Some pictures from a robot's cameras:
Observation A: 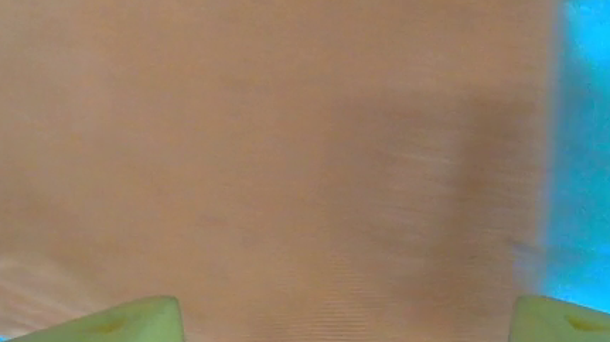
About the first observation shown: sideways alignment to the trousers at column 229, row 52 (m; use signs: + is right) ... -0.037
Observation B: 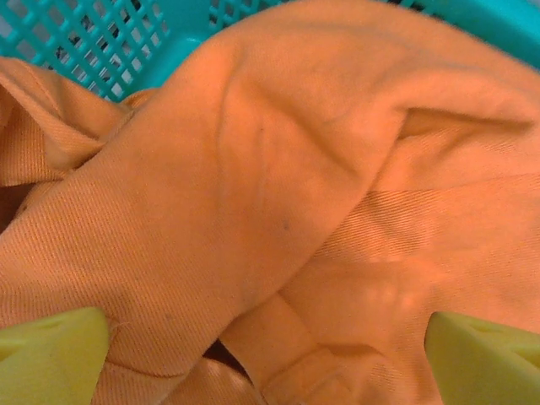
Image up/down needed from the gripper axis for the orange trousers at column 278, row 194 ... up
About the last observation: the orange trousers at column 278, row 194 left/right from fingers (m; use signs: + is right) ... 0.005
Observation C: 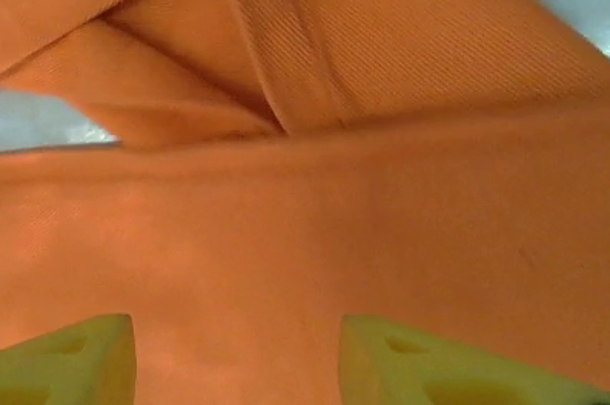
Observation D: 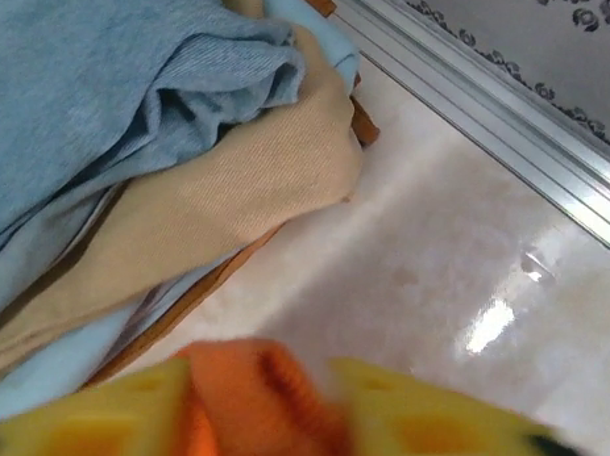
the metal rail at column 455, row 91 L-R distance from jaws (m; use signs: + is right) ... 0.124
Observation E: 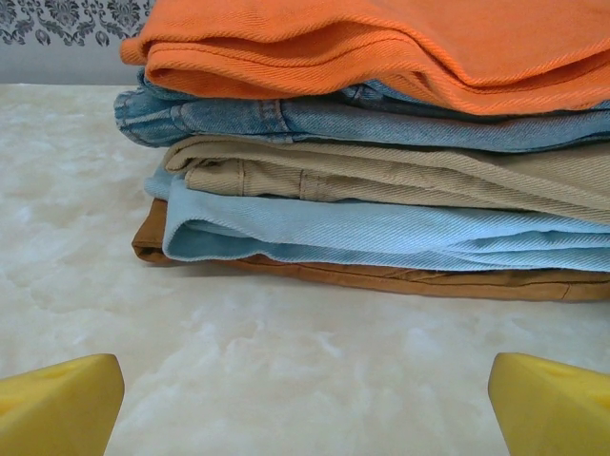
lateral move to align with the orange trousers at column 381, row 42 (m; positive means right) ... 0.032
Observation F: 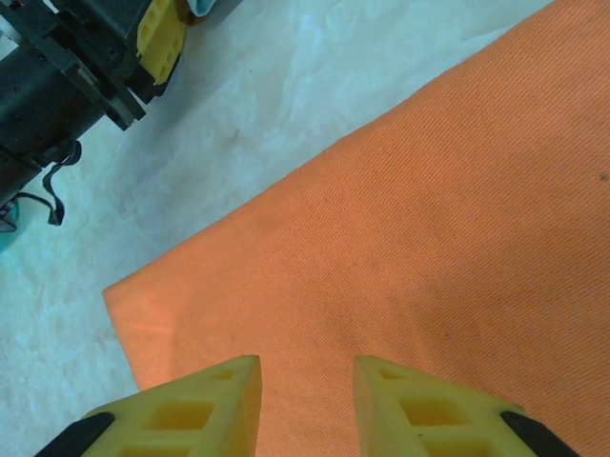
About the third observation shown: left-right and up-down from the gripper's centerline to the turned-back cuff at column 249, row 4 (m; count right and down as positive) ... 0.005, -0.024
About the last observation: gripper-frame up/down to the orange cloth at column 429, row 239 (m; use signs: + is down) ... -0.002
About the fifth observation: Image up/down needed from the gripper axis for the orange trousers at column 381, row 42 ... up
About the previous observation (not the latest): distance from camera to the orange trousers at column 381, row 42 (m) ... 0.157
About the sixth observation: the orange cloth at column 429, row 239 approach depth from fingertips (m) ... 0.070
